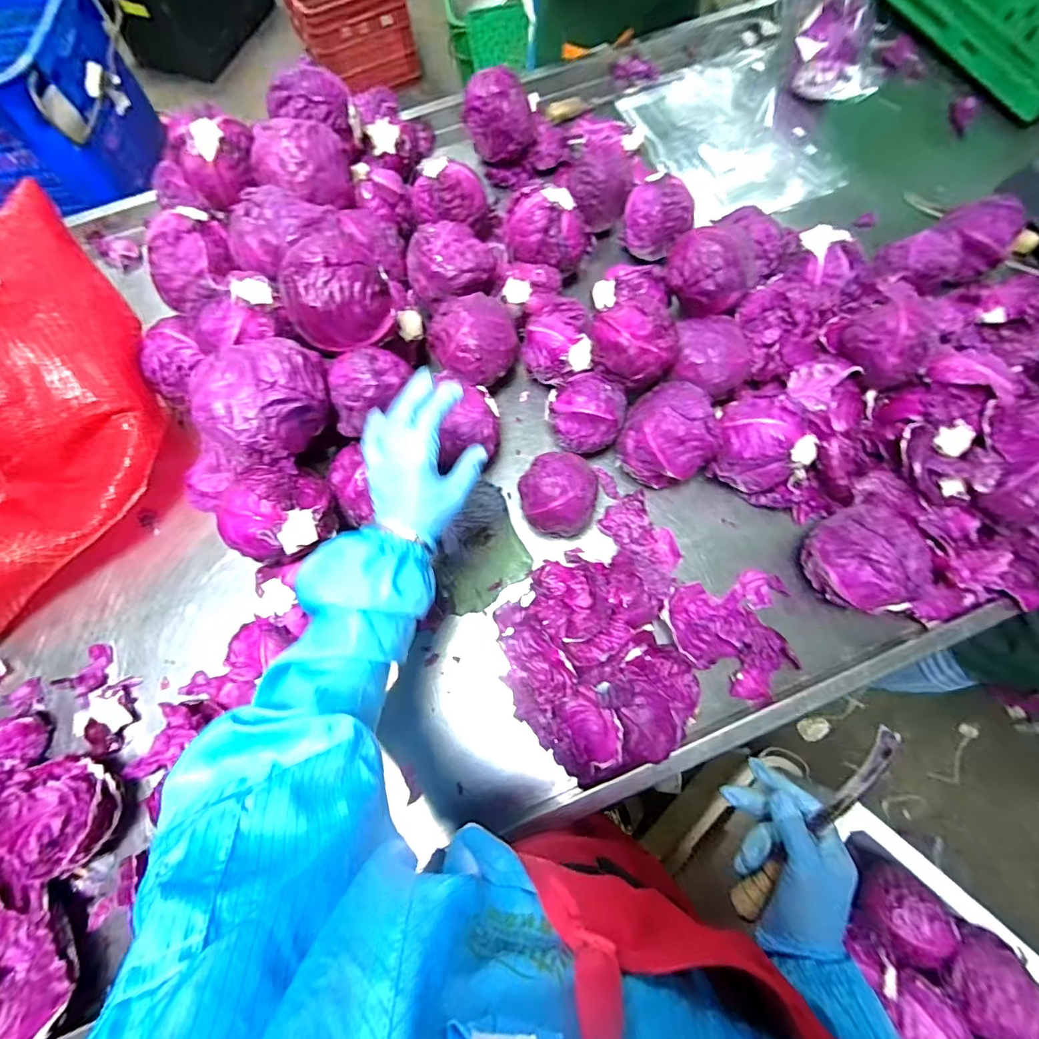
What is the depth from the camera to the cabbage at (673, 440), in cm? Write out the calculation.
Edges: (667, 381), (667, 487)
True span across the line of sight ~ 13.6 cm
Apparent span = 487 - 381 = 106 px
Focal length ~ 460 px
Depth = focal length * true span / apparent span = 460 * 13.6 / 106 = 59.0 cm
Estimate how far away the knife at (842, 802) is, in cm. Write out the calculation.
Edges: (895, 732), (736, 914)
True span across the line of sight ~ 20.5 cm
Apparent span = sqrt((895 - 736)**2 + (914 - 732)**2) = 242 px
Depth = focal length * true span / apparent span = 460 * 20.5 / 242 = 39.0 cm
